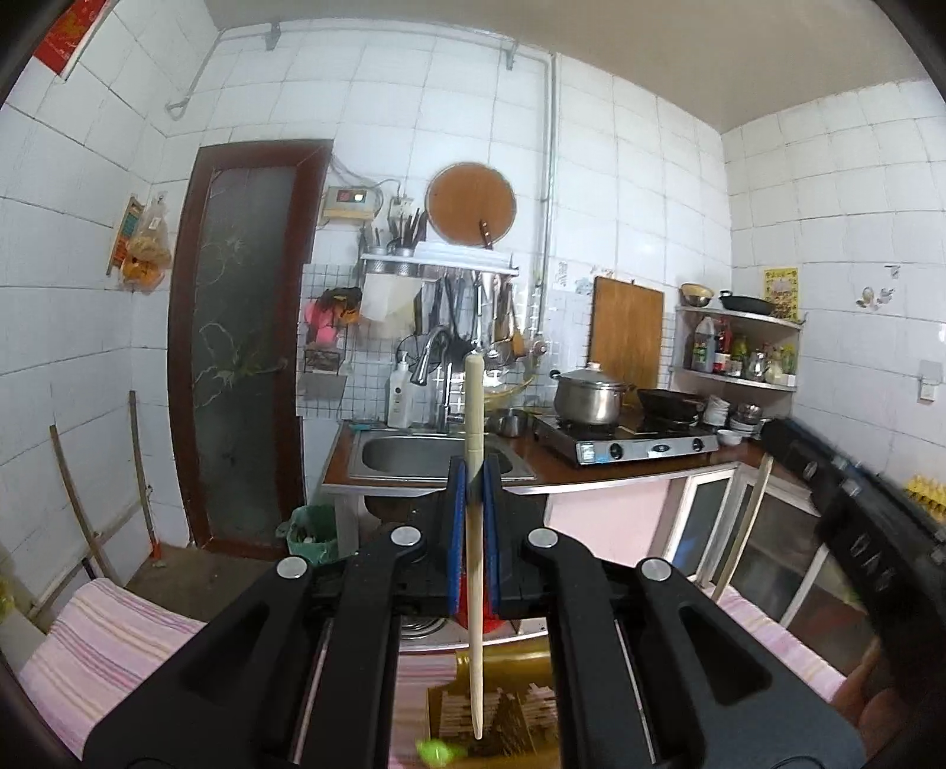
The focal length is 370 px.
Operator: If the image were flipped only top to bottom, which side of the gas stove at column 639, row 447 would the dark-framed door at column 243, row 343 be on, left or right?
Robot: Left
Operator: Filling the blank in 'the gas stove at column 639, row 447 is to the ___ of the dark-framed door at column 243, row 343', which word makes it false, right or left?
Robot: Left
